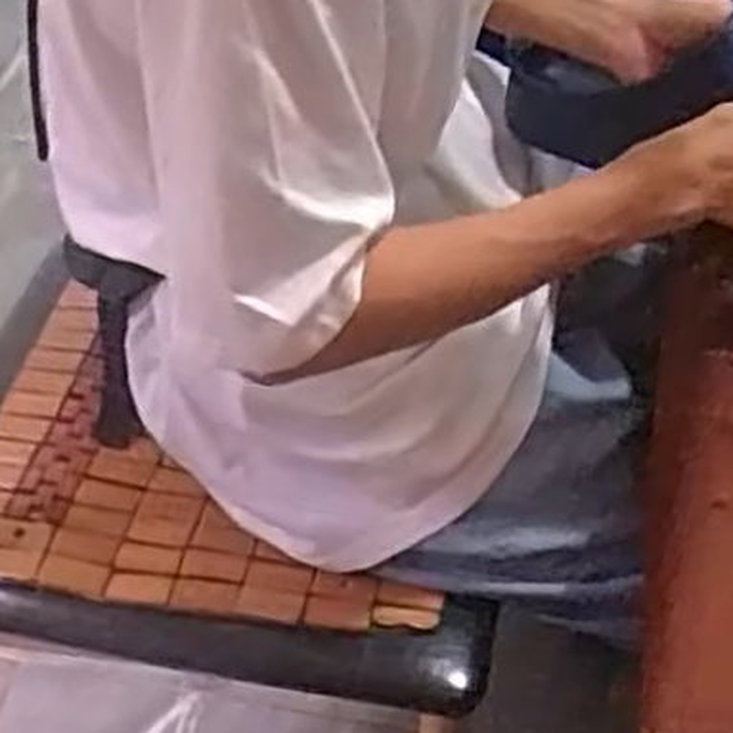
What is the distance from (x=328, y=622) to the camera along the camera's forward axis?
79.2cm

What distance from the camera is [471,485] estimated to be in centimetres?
78.4

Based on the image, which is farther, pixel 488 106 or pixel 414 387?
pixel 488 106

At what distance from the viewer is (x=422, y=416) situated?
0.771 metres

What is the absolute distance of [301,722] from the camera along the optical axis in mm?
1218

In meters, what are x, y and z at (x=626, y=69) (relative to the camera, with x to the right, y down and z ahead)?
(0.165, -0.187, 0.792)

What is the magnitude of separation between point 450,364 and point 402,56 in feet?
0.663

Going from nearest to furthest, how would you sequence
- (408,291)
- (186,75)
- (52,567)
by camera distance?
(186,75) < (408,291) < (52,567)

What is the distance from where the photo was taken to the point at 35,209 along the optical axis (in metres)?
1.903

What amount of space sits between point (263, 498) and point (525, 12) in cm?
35.7

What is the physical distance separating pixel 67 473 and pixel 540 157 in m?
0.395

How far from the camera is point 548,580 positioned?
0.787m

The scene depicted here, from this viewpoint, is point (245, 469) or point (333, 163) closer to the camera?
point (333, 163)

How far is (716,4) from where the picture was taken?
2.431ft

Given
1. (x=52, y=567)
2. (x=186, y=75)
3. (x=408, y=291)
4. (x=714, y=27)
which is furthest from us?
(x=52, y=567)

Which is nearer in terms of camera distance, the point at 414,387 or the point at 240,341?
the point at 240,341

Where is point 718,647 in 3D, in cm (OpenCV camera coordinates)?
(16.3, 13.0, 55.7)

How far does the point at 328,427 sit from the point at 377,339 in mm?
118

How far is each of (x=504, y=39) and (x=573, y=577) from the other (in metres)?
0.359

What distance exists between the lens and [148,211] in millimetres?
718

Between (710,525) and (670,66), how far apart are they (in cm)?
31.2

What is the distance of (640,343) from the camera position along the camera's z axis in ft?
2.775

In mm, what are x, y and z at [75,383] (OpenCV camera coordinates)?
(-214, 15, 949)
